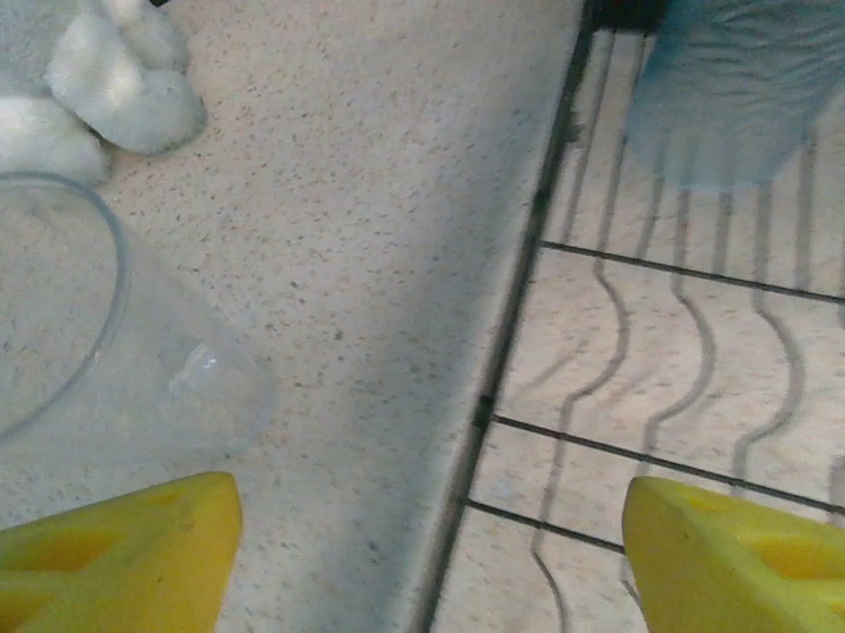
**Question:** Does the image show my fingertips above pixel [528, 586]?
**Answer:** yes

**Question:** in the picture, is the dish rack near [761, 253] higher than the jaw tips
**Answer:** yes

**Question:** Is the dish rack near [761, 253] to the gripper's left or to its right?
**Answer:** right

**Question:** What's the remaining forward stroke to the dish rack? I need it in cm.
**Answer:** 18.6

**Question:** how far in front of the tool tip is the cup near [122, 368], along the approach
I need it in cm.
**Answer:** 5.2

